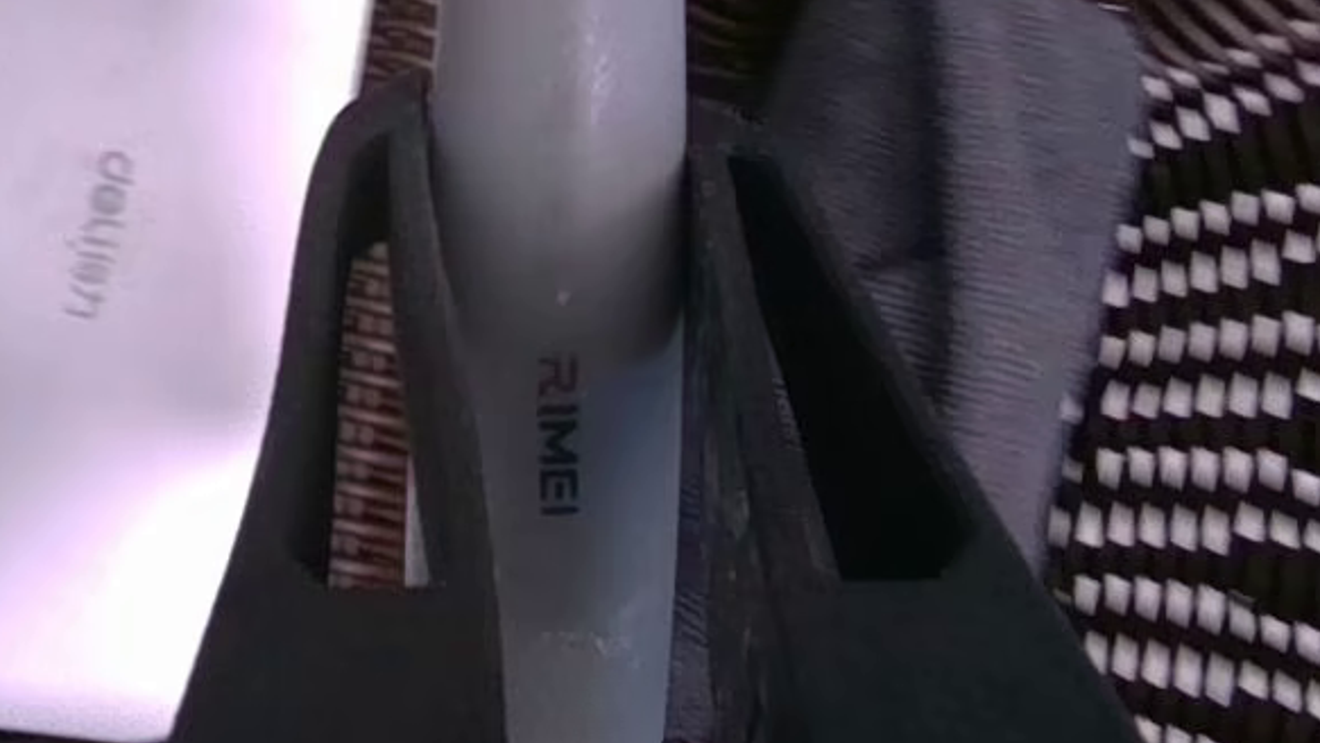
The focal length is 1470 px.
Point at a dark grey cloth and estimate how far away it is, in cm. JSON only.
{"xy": [954, 91], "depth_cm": 20.1}
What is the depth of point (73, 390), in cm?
20.2
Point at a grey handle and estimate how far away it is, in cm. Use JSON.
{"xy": [562, 5], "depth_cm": 13.5}
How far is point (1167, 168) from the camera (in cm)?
24.9
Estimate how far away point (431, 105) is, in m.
0.146
